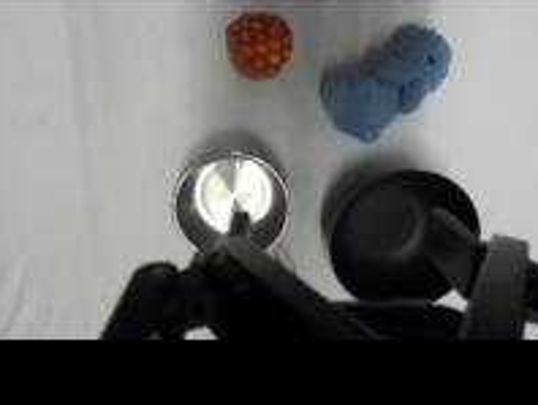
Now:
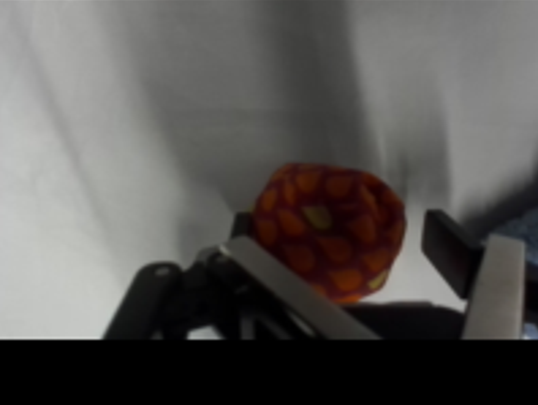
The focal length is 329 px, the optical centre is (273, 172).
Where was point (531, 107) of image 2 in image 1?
[364, 25]
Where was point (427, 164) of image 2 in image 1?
[314, 38]
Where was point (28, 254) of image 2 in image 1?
[121, 27]
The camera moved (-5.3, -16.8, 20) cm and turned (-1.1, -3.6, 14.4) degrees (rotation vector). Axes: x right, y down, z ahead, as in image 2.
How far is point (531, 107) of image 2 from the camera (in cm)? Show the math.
In image 1: (364, 25)
Lens distortion: small
Without the rotation = (364, 25) rotated by (1.1, 3.6, -14.4) degrees = (346, -6)
Shift in x = 346 - 531 = -185 px
Pixels from centre = 346 - 273 = 73 px
Depth = (focal length × move right - pixels from centre × move ahead) / shift = (329 × (-5.3) - 73 × 20) / (-185) = (-1743.7 - 1460) / (-185) = -3203.7 / (-185) = 17.3 cm
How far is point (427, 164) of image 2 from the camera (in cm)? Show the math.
In image 1: (314, 38)
Lens distortion: small
Without the rotation = (314, 38) rotated by (1.1, 3.6, -14.4) degrees = (299, 21)
Shift in y = 21 - 164 = -143 px
Pixels from centre = 21 - 172 = -151 px
Depth = (focal length × move down - pixels from centre × move ahead) / shift = (329 × (-16.8) - (-151) × 20) / (-143) = (-5527.2 - (-3020)) / (-143) = -2507.2 / (-143) = 17.5 cm
